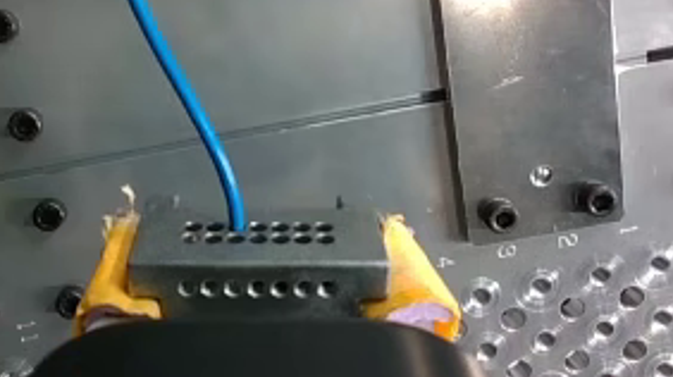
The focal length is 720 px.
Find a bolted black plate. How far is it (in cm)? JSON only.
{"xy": [526, 65], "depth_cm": 21.8}
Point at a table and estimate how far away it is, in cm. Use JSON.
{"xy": [311, 56], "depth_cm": 22.0}
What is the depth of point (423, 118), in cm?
22.6
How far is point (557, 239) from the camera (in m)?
0.236
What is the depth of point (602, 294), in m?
0.241
